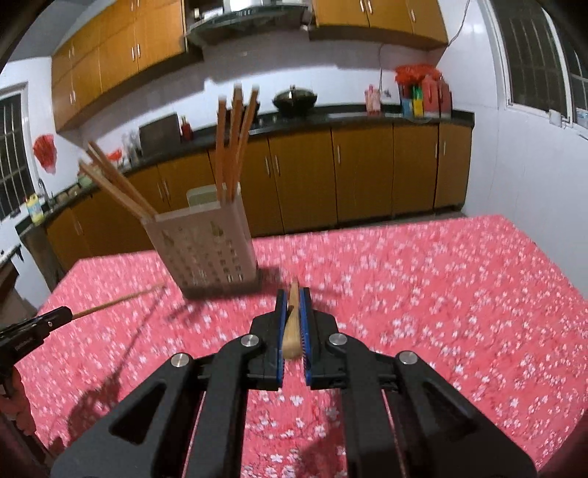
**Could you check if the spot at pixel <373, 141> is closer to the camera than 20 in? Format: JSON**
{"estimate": false}

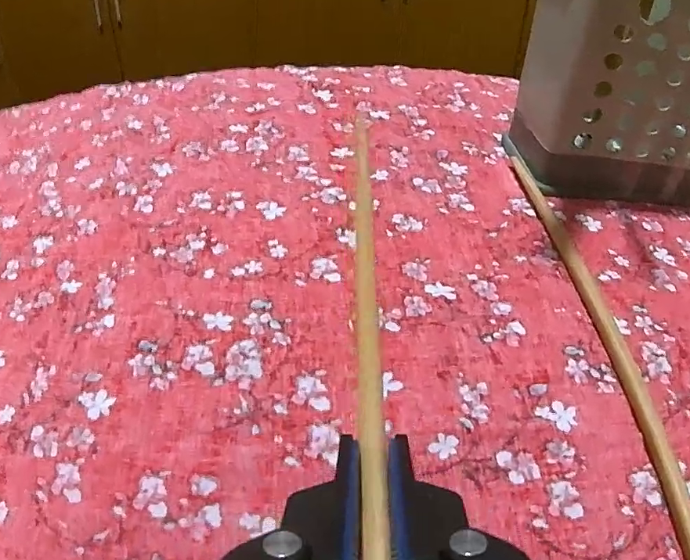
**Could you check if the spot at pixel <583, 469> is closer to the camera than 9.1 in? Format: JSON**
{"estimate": true}

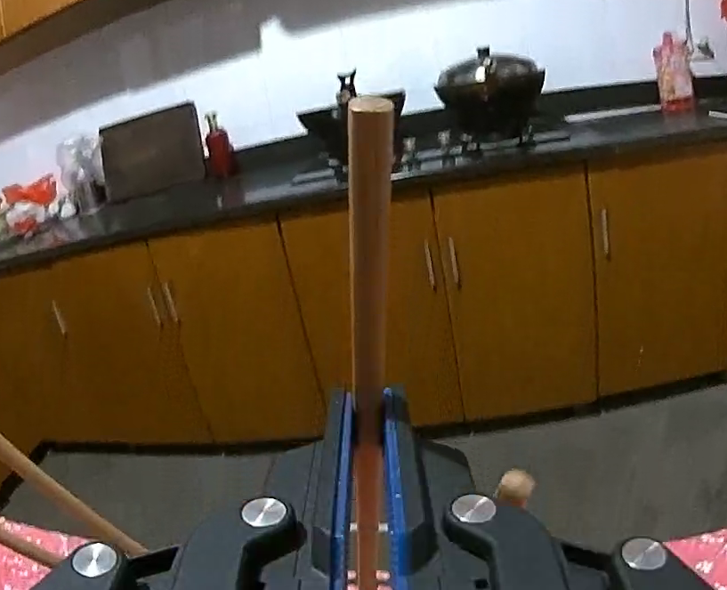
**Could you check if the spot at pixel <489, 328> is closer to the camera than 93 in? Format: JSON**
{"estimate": true}

